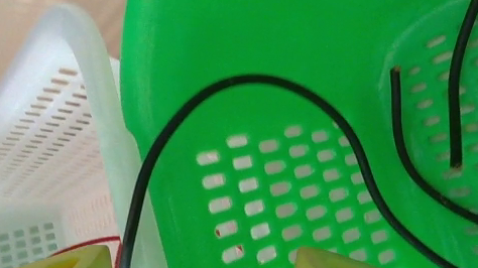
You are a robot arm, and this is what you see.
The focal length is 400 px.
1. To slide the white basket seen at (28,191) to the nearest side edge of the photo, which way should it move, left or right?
left
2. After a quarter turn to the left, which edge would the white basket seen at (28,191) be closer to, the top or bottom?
bottom
